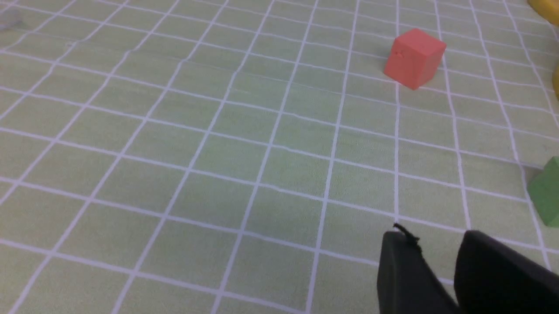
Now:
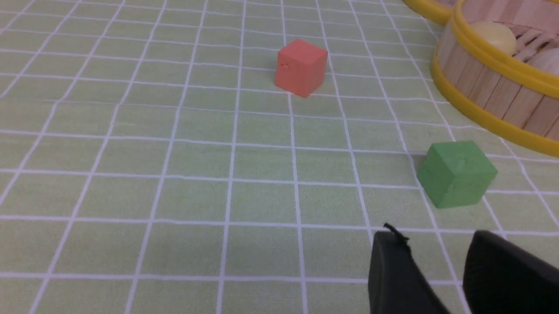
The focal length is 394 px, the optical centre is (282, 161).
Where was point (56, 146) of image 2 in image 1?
[179, 102]
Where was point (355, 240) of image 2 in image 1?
[454, 242]
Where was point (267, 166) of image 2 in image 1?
[369, 152]
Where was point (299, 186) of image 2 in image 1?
[400, 177]
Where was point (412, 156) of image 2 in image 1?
[524, 167]
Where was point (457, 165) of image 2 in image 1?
out of view
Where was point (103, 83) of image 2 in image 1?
[222, 50]
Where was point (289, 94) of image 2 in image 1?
[397, 84]
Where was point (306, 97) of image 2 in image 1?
[415, 89]
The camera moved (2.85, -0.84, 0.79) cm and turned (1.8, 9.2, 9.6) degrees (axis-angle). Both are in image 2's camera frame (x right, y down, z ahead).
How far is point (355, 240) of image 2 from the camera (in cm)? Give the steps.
Same point in image 1: (454, 242)
Lens distortion: small
With the camera's turn undone = (454, 242) rotated by (-1.8, -9.2, -9.6) degrees = (395, 227)
Shift in x = 395 - 355 = 40 px
Pixels from centre = 395 - 282 = 113 px
Depth = (focal length * move right - pixels from centre * move ahead) / shift = (394 * 2.85 - 113 * 0.79) / 40 = (1122.9 - 89.27) / 40 = 1033.63 / 40 = 25.8 cm
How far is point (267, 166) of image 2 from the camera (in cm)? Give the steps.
Same point in image 1: (369, 152)
Lens distortion: small
With the camera's turn undone = (369, 152) rotated by (-1.8, -9.2, -9.6) degrees = (303, 156)
Shift in x = 303 - 267 = 36 px
Pixels from centre = 303 - 282 = 21 px
Depth = (focal length * move right - pixels from centre * move ahead) / shift = (394 * 2.85 - 21 * 0.79) / 36 = (1122.9 - 16.59) / 36 = 1106.31 / 36 = 30.7 cm
